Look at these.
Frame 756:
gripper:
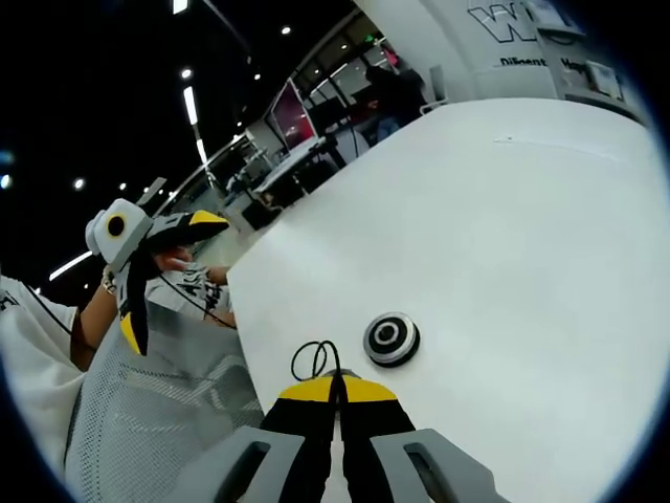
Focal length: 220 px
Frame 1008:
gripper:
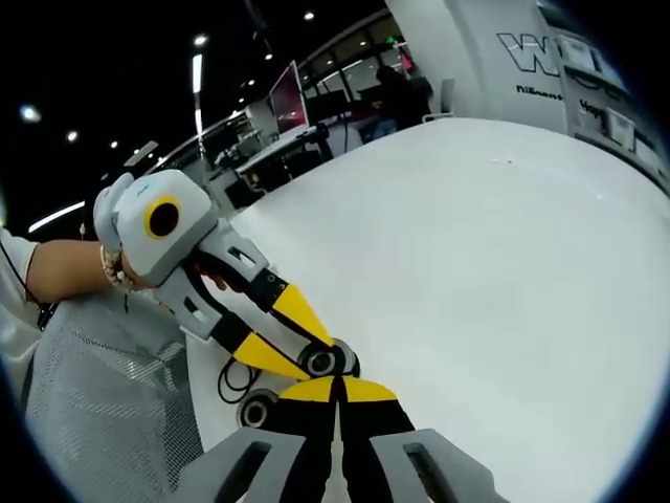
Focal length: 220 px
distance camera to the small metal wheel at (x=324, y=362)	13.3 cm
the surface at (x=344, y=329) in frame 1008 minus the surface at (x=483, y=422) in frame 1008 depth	8.8 cm
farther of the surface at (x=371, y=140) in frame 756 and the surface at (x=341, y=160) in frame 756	the surface at (x=371, y=140) in frame 756
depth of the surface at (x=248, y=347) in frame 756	26.8 cm
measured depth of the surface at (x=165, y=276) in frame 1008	12.6 cm
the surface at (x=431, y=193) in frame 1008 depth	28.2 cm
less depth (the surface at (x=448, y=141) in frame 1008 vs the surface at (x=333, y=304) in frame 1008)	the surface at (x=333, y=304) in frame 1008
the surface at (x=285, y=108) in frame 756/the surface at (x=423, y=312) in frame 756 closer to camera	the surface at (x=423, y=312) in frame 756
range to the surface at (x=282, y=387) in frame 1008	14.8 cm
